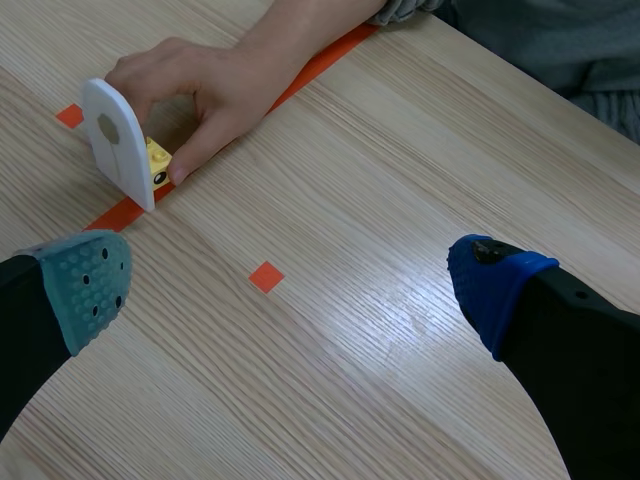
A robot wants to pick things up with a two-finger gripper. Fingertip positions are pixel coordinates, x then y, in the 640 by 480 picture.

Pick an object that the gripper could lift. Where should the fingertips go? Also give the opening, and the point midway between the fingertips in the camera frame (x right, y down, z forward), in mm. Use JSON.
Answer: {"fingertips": [[74, 94], [167, 163]], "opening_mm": 88, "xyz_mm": [-141, -75, 266]}

